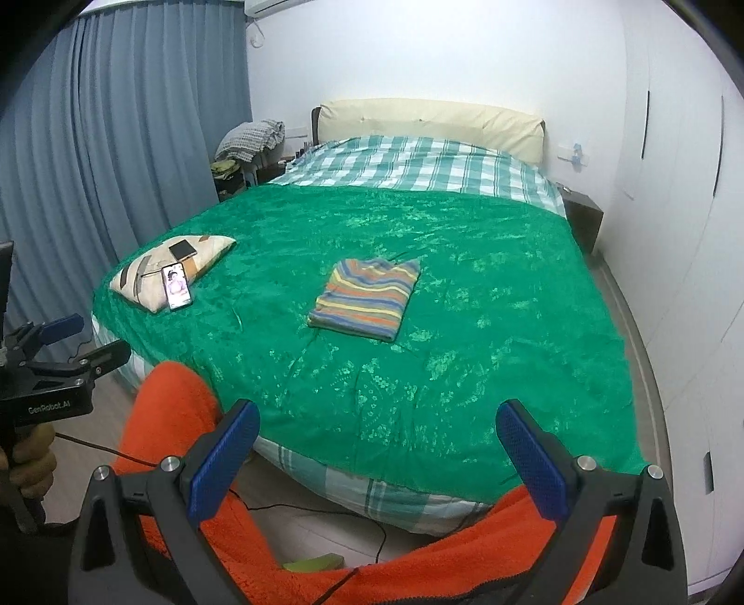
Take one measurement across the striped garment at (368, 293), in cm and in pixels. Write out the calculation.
True size ≈ 19.1 cm
Opposite edges: (327, 285), (407, 302)
Size in the image = √((407 - 327)² + (302 - 285)²) = 82 px
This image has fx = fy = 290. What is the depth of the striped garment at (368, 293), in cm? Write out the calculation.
Distance from the camera = focal length · true size / size in the image = 290 · 19.1 / 82 = 67.5 cm
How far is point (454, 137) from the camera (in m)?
1.505
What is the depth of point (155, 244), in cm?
95.7
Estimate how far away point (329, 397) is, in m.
0.463
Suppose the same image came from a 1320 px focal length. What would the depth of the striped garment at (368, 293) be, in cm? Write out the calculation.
Distance from the camera = focal length · true size / size in the image = 1320 · 19.1 / 82 = 307.5 cm
